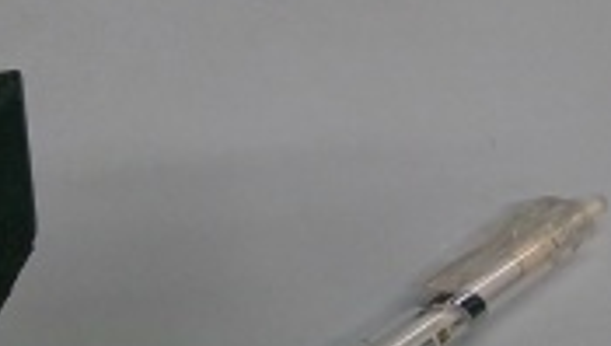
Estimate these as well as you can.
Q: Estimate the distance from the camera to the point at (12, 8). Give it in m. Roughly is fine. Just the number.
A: 0.20
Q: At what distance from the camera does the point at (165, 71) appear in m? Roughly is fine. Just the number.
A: 0.20
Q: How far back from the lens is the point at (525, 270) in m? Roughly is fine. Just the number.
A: 0.19
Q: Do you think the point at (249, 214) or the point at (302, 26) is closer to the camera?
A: point at (249, 214)
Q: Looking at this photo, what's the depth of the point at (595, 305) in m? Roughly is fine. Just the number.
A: 0.20
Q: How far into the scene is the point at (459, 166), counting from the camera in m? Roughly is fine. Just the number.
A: 0.21
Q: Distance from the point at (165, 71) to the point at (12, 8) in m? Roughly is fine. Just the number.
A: 0.05
